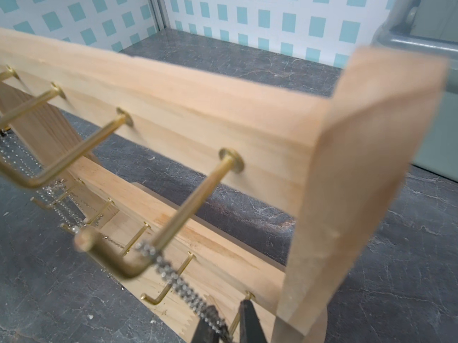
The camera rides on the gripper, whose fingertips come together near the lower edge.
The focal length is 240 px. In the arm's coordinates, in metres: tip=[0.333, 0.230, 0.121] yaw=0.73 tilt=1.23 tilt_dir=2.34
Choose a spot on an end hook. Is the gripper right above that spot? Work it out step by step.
End hook: pixel (186, 204)
Where the gripper would land: (228, 325)
Offset right in the image ≈ -0.001 m
Offset up in the image ≈ 0.003 m
Image right, in the arm's axes = (cos(yaw), sin(yaw)) = (cos(0.73), sin(0.73)) = (0.745, 0.667)
Image up, in the arm's axes = (-sin(yaw), cos(yaw)) = (-0.667, 0.745)
Move = offset right × image right + offset up × image up = -0.001 × (0.745, 0.667) + 0.003 × (-0.667, 0.745) = (-0.003, 0.002) m
Target = tip + move = (0.333, 0.230) + (-0.003, 0.002) = (0.330, 0.232) m
Length of the move = √((-0.003)² + 0.002²) = 0.004 m
Lined up (within 0.02 m)? 0.004 < 0.02, so yes
